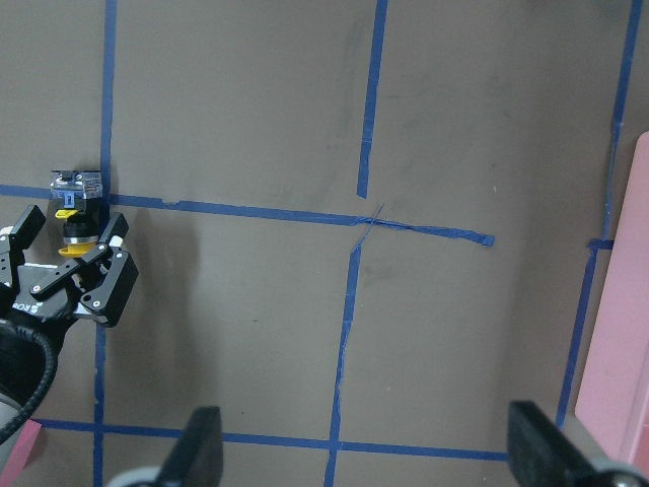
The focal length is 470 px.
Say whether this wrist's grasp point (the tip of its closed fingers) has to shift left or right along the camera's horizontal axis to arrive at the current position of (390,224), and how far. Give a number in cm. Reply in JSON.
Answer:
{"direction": "right", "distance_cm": 5.1}

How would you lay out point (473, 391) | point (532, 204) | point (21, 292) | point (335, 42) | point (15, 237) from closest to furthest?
point (21, 292) → point (15, 237) → point (335, 42) → point (532, 204) → point (473, 391)

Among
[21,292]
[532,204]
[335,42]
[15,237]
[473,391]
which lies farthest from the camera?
[473,391]

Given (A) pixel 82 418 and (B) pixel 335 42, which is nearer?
(B) pixel 335 42

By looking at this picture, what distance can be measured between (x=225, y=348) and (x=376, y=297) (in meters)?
0.160

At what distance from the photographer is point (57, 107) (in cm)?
43.2

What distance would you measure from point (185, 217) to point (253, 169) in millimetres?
80

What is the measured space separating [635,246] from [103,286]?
0.459 meters

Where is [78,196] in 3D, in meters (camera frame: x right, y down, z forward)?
(-0.217, -0.043, 0.412)

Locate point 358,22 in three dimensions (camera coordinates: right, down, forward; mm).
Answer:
(30, -202, 427)

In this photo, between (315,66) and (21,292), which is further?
(315,66)

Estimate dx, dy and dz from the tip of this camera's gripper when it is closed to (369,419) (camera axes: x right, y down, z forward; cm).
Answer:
(3.4, 12.3, 33.0)

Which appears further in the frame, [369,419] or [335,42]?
[369,419]

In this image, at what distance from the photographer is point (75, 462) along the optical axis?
48.9 centimetres

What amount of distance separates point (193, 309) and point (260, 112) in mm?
203

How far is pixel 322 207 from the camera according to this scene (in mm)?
453

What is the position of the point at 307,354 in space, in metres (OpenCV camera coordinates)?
(-0.018, 0.110, 0.477)

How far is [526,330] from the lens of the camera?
47.9 centimetres

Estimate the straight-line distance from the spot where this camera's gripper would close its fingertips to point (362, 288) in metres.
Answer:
0.308

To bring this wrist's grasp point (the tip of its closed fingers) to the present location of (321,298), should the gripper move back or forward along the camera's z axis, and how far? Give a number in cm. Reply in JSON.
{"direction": "forward", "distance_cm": 30.7}

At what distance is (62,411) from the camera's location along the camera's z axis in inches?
18.92

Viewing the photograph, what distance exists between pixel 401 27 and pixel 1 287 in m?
0.393

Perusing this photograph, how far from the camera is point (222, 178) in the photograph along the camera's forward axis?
44.6cm

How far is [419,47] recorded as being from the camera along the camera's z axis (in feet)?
1.414

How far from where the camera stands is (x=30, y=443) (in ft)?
1.540

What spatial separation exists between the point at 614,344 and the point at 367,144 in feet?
0.982

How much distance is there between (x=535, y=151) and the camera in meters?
0.449
